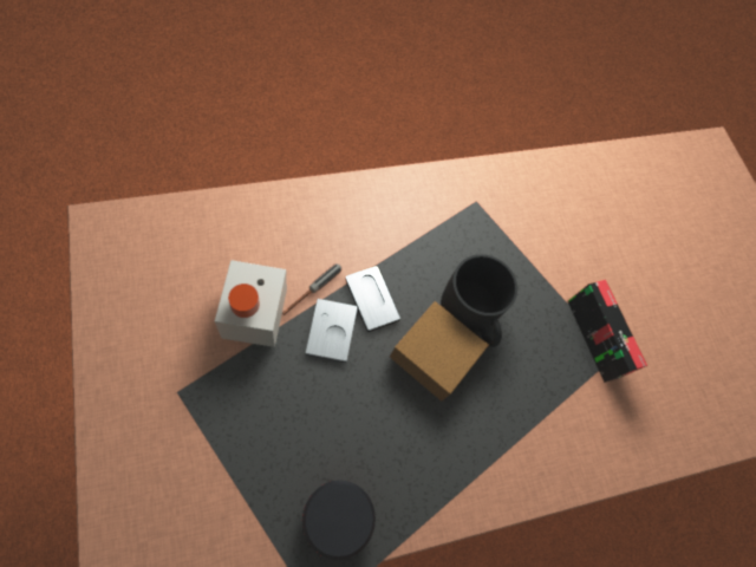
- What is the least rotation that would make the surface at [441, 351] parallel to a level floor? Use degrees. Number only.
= 0
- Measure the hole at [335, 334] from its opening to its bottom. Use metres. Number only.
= 0.006
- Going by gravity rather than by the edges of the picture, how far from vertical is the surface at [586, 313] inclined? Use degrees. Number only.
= 0
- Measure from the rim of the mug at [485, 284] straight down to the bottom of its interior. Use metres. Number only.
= 0.077
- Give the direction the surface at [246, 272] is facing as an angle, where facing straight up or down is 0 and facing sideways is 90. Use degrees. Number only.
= 0
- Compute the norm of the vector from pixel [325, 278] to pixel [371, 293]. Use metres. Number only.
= 0.070
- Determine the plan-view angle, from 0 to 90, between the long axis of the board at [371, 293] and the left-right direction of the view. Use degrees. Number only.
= 67
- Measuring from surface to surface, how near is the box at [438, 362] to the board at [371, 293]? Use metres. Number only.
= 0.022
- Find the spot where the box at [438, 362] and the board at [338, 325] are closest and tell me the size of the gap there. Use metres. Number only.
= 0.056
